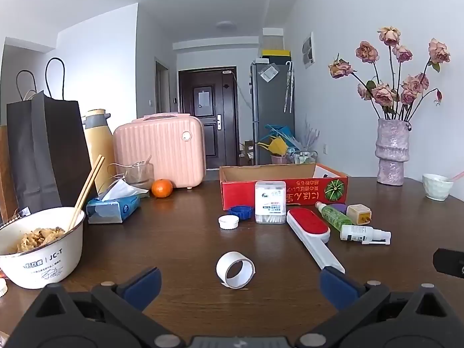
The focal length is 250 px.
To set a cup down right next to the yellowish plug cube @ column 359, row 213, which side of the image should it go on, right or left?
right
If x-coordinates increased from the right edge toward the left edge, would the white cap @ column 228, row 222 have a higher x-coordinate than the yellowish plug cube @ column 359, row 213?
yes
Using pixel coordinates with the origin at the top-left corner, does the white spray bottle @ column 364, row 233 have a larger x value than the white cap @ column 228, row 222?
yes
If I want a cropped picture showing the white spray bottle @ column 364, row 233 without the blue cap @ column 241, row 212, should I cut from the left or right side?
left
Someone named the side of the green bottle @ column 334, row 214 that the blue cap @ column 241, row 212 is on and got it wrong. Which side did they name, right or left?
right
